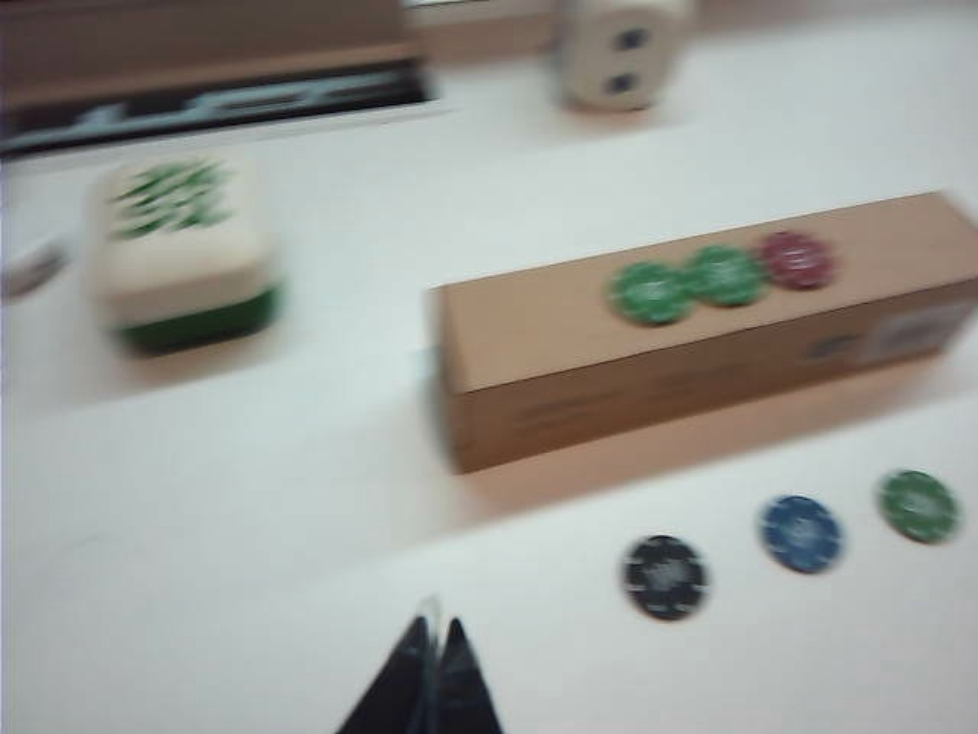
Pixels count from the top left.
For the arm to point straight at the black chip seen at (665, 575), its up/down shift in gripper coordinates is 6.2 inches down.
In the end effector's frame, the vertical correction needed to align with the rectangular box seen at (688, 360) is 2.9 inches down.
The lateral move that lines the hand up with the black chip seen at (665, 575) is 3.2 inches right.
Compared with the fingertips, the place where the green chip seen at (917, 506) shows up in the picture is higher.
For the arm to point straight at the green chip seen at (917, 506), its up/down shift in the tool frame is 5.7 inches down.
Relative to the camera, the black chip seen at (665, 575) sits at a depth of 12.5 inches.
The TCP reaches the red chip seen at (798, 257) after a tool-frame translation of 6.0 inches right, 1.6 inches down and 10.4 inches forward.
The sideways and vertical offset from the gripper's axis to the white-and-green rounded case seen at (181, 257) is 6.0 inches left and 1.5 inches down.
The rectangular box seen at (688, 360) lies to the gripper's right.
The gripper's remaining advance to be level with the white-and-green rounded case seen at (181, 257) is 10.3 inches.
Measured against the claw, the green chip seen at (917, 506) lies right.
